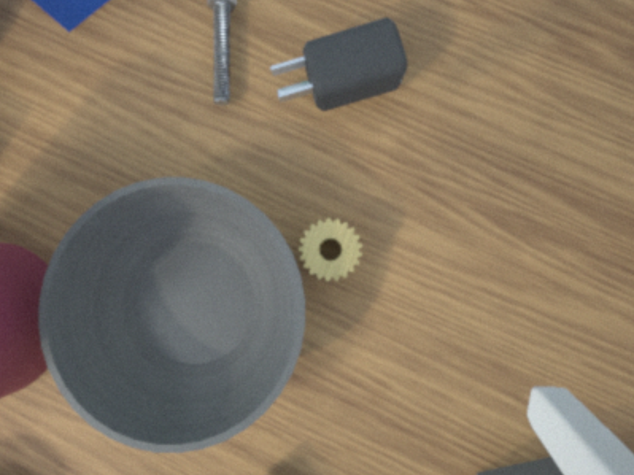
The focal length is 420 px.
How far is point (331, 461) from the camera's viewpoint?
0.629ft

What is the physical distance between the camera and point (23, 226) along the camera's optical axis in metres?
0.200

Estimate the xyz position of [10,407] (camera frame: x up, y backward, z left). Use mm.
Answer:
(-81, -196, 147)

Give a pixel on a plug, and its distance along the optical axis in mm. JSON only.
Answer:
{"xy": [348, 65], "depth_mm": 172}

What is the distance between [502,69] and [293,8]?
0.105m

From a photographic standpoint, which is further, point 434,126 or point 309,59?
point 434,126

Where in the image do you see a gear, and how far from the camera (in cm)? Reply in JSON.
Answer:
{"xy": [345, 240], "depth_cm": 17.6}

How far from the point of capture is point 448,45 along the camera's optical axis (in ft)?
0.653

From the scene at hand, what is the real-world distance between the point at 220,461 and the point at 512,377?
0.451ft

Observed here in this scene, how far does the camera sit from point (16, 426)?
7.72 inches

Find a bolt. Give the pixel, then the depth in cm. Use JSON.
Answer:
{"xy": [223, 40], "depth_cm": 19.3}

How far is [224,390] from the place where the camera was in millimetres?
180

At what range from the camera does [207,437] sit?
159 millimetres

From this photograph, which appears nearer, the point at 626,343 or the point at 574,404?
the point at 574,404

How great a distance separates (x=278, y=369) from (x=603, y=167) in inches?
6.69

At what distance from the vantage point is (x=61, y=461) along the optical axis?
0.195 m

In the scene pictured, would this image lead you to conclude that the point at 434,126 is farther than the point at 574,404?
Yes

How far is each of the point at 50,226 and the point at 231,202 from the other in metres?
0.103

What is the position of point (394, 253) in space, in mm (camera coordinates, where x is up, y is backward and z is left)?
(-7, -195, -36)

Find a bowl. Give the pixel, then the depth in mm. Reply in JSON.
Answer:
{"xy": [172, 315], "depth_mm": 193}

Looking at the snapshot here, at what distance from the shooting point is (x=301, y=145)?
0.652ft
